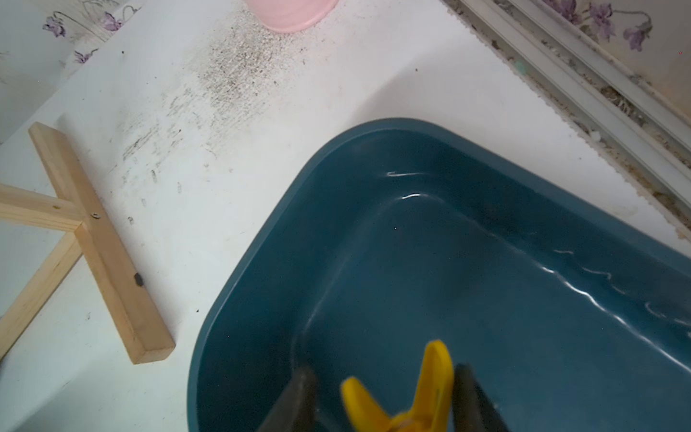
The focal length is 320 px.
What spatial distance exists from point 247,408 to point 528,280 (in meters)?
0.15

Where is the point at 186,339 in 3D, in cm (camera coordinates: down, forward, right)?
(8.0, 24.5, -10.9)

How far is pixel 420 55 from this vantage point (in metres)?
0.21

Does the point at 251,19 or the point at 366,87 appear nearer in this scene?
the point at 366,87

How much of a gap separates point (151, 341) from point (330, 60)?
22.4 centimetres

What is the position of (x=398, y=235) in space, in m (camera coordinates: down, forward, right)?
(0.010, 0.190, 0.032)

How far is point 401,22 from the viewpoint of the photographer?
0.23 m

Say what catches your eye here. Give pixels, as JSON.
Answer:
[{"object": "tub", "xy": [464, 191]}]

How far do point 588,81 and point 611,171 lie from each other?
0.08 meters

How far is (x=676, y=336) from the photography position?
123mm

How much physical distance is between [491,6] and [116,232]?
13.72 inches

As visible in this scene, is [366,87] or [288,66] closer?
[366,87]

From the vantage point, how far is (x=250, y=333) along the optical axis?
6.85 inches

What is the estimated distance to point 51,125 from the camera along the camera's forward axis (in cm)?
38.4

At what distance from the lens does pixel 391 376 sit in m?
0.18

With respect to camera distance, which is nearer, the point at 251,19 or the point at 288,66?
the point at 288,66

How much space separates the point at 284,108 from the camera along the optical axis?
25.3cm

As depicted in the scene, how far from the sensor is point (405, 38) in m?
0.22
